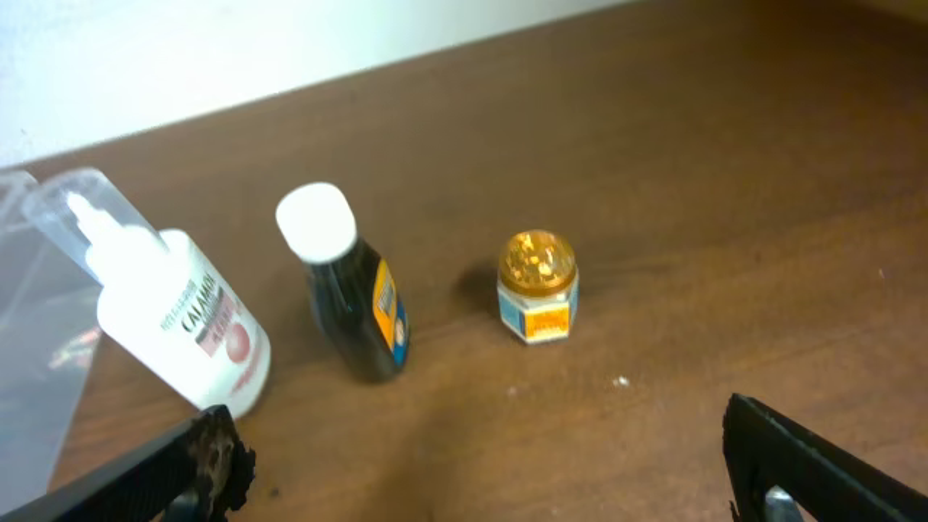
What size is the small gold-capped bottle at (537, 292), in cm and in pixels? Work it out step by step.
Actual size: about 6.1 cm
Endpoints: (537, 229), (537, 341)
Size in the image = 341 - 229 = 112 px
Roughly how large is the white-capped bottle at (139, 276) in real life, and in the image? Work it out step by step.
Actual size: about 14.3 cm
Endpoints: (56, 176), (249, 407)
Size in the image = sqrt((249 - 56)^2 + (407 - 176)^2) = 301 px
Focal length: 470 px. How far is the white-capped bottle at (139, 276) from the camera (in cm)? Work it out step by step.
Distance from the camera = focal length * actual size / size in the image = 470 * 14.3 / 301 = 22.3 cm
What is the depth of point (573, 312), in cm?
26.0
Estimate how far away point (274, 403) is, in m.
0.263
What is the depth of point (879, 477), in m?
0.061
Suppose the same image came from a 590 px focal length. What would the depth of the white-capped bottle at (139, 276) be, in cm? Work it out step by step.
Distance from the camera = focal length * actual size / size in the image = 590 * 14.3 / 301 = 28.0 cm
